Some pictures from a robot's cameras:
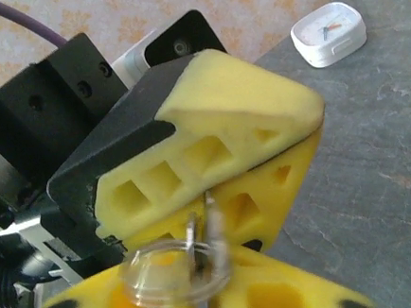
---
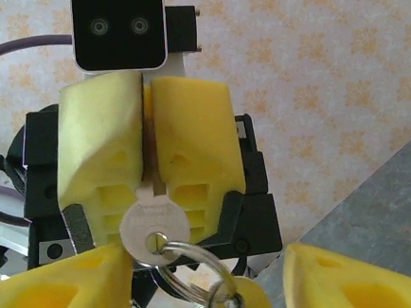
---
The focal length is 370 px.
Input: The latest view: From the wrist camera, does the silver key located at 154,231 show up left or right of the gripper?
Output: left
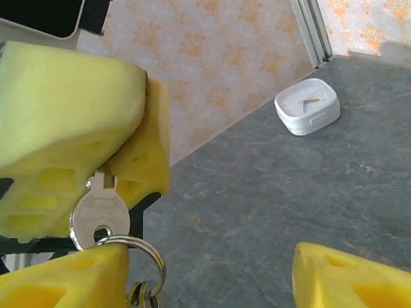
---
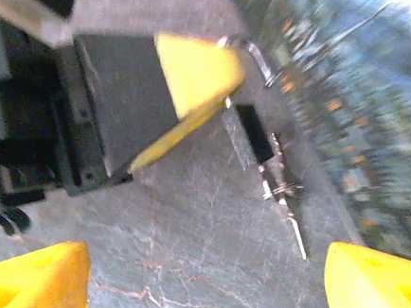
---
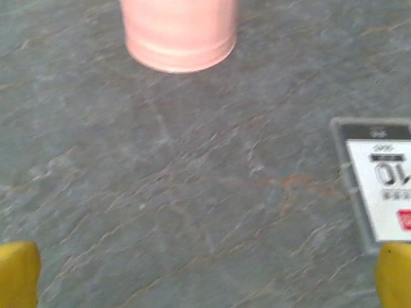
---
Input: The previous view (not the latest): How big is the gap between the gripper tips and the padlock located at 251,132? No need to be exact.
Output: 3in
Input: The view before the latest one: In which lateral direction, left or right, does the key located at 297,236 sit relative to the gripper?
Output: right
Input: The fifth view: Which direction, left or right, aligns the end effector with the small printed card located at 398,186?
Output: right
